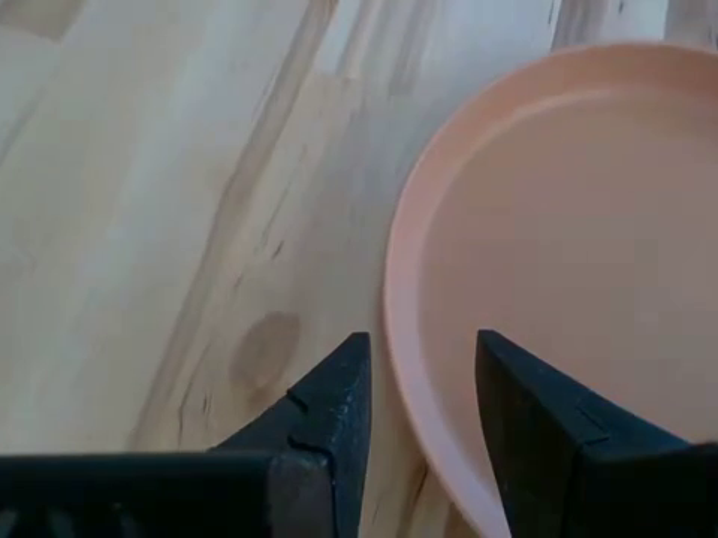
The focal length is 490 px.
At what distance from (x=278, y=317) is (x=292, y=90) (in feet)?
0.293

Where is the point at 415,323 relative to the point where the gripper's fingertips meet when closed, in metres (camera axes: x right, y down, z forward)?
(0.003, -0.001, 0.050)

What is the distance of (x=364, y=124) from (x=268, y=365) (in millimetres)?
95

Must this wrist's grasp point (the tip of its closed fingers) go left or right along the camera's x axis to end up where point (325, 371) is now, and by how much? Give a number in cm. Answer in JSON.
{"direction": "left", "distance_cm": 2.1}

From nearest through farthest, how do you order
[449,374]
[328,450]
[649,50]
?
[328,450] < [449,374] < [649,50]

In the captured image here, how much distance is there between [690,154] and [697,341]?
0.074m

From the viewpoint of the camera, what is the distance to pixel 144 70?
190 millimetres

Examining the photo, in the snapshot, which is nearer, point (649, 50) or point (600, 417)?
point (600, 417)

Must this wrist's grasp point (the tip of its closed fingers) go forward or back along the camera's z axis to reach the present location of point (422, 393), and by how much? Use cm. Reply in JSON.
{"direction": "forward", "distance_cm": 4.2}

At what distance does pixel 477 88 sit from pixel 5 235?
7.01 inches

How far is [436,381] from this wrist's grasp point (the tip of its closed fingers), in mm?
48

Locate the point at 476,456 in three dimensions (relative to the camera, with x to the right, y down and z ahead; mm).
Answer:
(36, 57, 145)

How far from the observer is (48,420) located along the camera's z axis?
0.148 metres

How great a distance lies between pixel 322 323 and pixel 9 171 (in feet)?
0.408

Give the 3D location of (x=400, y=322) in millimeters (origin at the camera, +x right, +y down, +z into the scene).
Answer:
(14, 17, 158)

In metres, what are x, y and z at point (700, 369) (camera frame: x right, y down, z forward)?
(0.113, 0.033, 0.154)

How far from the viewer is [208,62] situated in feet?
0.629

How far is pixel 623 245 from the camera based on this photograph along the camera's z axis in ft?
0.550

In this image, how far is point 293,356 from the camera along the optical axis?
15.5 cm

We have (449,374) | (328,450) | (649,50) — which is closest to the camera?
(328,450)

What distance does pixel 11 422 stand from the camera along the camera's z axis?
14.8 centimetres

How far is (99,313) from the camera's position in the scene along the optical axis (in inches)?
6.25

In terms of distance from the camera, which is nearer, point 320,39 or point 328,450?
point 328,450

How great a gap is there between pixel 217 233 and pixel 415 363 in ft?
0.262

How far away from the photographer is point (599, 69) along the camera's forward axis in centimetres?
18.1

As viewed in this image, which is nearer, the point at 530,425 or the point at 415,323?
the point at 530,425

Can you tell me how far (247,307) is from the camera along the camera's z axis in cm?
16.0
